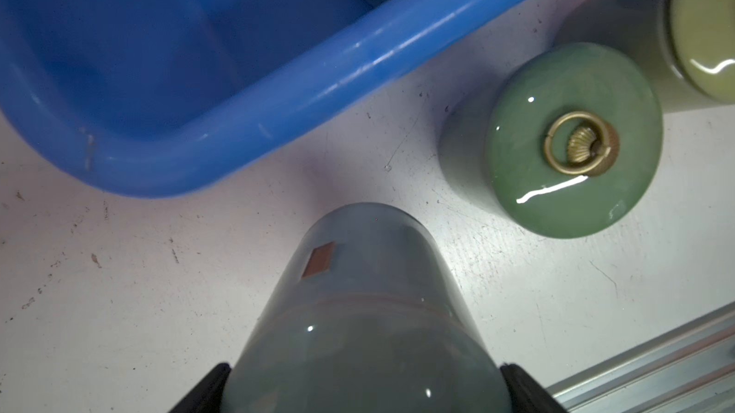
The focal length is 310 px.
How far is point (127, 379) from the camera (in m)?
0.236
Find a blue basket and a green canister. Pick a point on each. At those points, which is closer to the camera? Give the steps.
Blue basket: pixel (194, 28), depth ≈ 19.3 cm
Green canister: pixel (551, 143), depth ≈ 12.7 cm
Compare the depths: 12.7 < 19.3
Answer: green canister
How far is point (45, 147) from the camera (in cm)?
9.0
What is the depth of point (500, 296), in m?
0.234
